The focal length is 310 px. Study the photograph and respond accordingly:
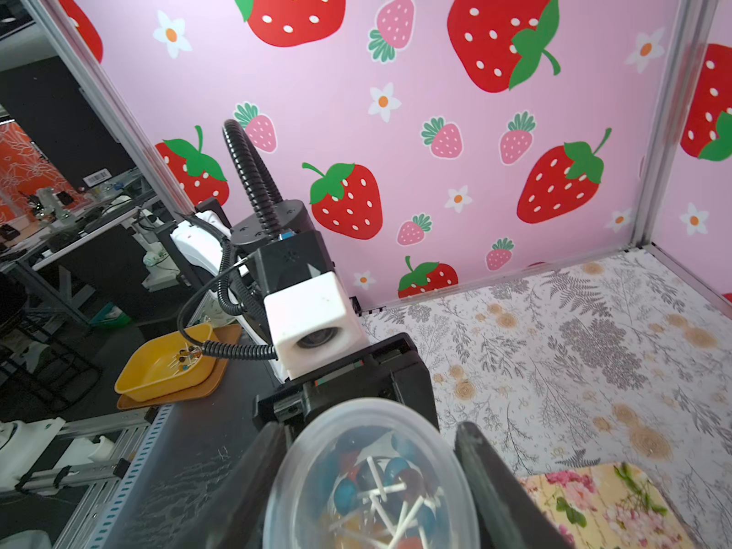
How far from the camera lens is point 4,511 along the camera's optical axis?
736 millimetres

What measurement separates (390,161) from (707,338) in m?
0.643

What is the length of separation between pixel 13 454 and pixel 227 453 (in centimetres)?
55.1

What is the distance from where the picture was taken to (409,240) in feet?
2.530

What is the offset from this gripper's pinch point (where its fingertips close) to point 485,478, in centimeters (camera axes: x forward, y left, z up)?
(-2.7, -2.5, 0.7)

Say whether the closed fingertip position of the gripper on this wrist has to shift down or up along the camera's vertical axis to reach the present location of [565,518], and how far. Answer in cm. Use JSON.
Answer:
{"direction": "down", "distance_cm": 25.5}

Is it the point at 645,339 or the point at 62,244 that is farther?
the point at 62,244

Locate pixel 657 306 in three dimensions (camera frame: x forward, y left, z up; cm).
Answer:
(59.4, -56.7, -5.8)

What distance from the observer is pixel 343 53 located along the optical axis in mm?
546

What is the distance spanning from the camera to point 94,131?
2.295 feet

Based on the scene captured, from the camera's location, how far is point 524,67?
555 millimetres

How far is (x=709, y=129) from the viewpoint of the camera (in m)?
0.535

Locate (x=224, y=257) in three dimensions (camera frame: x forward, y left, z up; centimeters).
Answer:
(38.6, 17.7, 2.0)

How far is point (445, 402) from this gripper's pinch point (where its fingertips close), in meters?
0.542

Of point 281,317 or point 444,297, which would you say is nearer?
point 281,317

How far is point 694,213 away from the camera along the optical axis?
0.602m

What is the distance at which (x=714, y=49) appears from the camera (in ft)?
1.632

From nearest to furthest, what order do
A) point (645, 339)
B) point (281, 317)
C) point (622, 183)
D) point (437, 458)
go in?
point (437, 458) → point (281, 317) → point (645, 339) → point (622, 183)

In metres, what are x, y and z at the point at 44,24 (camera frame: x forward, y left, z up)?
(0.513, 0.542, 0.392)

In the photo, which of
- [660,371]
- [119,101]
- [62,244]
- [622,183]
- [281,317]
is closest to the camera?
[281,317]

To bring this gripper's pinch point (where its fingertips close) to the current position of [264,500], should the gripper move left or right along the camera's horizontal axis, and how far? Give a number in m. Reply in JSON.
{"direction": "left", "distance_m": 0.023}

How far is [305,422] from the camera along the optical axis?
165 millimetres

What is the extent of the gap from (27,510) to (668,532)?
1.207 metres

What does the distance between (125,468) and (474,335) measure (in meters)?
0.815

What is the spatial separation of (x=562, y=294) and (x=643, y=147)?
0.329 m

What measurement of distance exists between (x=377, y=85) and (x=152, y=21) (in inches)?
15.76
